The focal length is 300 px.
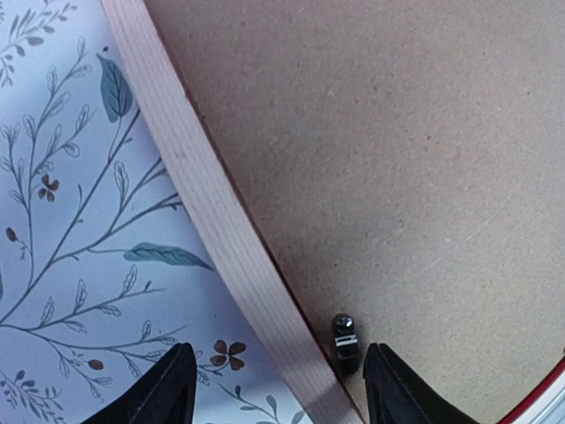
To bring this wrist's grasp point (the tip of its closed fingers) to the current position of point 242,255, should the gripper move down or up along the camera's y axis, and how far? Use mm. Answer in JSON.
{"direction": "up", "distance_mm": 37}

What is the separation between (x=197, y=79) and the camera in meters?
0.101

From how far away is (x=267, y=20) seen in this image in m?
0.101

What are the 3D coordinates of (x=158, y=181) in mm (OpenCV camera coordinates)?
(-45, -10, 106)

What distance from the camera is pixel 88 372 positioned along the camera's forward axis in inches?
4.08

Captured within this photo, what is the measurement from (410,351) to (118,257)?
122mm

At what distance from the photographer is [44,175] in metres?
0.102

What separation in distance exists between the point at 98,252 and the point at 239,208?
64mm

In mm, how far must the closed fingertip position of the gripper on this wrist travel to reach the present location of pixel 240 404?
39

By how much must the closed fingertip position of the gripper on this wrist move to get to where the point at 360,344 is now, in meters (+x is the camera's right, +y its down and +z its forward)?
(0.031, 0.001, 0.012)

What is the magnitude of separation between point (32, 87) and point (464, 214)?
7.83 inches

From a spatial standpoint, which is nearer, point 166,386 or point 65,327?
point 166,386

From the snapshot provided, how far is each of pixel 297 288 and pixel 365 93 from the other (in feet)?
0.246

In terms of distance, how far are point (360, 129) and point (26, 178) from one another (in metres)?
0.143

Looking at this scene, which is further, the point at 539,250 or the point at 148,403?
the point at 539,250

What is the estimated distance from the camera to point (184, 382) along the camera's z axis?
0.081 meters

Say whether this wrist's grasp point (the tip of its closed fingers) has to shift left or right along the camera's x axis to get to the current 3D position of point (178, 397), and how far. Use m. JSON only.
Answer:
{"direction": "left", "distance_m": 0.032}

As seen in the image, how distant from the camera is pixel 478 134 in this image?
10.4 centimetres

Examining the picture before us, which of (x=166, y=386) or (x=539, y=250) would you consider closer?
(x=166, y=386)

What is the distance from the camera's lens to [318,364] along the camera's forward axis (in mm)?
93

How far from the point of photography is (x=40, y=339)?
0.102 metres

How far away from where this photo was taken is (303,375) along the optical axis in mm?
92

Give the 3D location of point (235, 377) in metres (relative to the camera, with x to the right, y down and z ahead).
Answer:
(-0.018, 0.069, 0.108)

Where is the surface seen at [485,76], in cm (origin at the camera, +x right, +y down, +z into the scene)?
(9.2, -5.9, 10.4)

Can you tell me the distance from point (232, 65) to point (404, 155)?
7.1 centimetres
